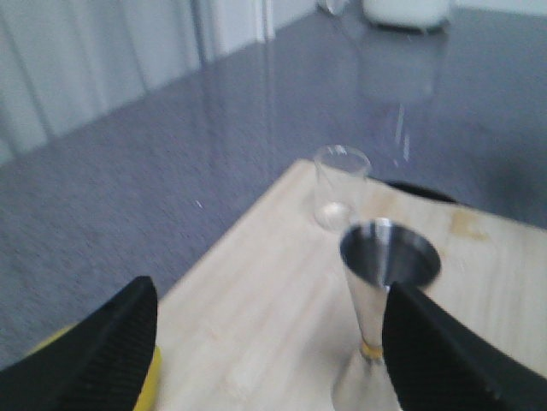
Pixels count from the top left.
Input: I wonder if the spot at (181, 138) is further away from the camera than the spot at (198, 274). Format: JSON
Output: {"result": true}
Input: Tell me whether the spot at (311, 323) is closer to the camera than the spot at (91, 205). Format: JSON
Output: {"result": true}
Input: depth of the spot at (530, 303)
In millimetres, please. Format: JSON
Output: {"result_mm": 327}
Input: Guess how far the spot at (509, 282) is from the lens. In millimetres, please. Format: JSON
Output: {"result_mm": 344}
